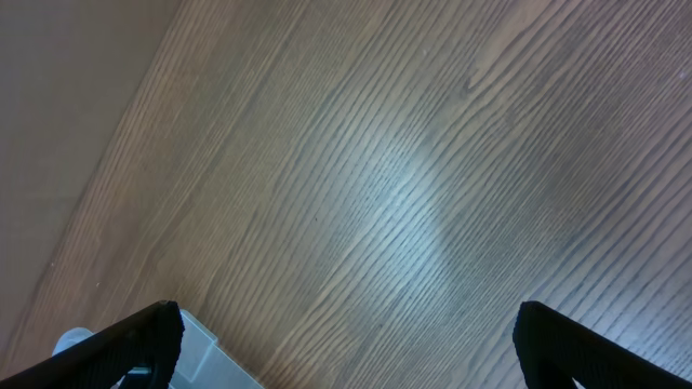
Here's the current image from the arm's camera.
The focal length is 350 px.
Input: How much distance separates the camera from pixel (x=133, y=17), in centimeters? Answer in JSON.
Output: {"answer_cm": 43.1}
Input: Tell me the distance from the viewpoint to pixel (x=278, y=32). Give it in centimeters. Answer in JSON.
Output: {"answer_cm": 41.2}
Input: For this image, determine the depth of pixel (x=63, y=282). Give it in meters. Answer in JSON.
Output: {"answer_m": 0.533}
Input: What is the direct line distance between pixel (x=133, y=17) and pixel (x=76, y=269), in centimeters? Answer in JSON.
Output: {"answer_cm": 37.4}
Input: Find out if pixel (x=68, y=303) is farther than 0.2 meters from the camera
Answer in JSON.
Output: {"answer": true}
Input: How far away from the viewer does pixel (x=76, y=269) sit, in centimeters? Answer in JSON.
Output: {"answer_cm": 52.3}
